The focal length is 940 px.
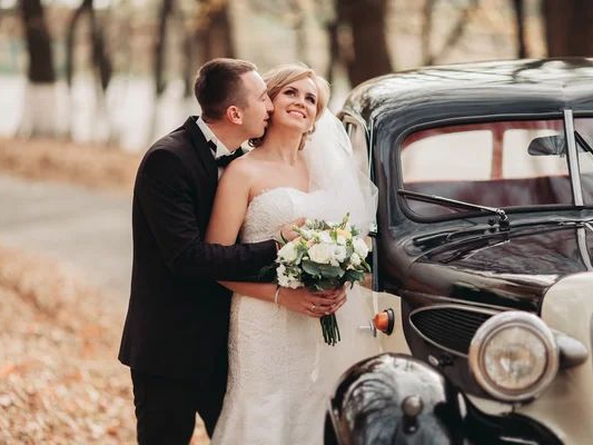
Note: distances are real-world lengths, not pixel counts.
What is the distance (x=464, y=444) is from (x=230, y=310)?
147cm

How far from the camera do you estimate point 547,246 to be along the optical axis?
3.85 m

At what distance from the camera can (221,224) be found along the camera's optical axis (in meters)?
4.17

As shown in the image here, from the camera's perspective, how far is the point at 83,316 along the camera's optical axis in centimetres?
932

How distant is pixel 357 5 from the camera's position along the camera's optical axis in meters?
11.5

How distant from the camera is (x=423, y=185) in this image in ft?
17.0

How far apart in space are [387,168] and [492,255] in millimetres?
885

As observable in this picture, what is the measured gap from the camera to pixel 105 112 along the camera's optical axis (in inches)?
1253

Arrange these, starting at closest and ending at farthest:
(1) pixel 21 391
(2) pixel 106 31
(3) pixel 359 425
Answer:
(3) pixel 359 425
(1) pixel 21 391
(2) pixel 106 31

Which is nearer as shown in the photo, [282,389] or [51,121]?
[282,389]

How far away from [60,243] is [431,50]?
37.5 feet

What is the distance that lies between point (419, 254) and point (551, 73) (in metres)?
1.33

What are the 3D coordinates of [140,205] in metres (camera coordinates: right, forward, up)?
(-0.68, 4.15, 0.08)

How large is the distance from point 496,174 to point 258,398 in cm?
183

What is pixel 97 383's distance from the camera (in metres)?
7.12

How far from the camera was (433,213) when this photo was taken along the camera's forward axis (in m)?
4.52

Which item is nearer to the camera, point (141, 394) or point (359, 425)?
point (359, 425)

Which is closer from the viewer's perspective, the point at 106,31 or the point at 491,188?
the point at 491,188

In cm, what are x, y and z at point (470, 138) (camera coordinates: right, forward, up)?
(89, 483, 43)

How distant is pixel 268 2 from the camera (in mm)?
25755

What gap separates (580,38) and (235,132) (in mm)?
6541

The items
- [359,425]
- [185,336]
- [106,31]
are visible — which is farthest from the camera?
[106,31]

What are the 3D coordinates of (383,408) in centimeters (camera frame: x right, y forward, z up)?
(30, 329, -65)
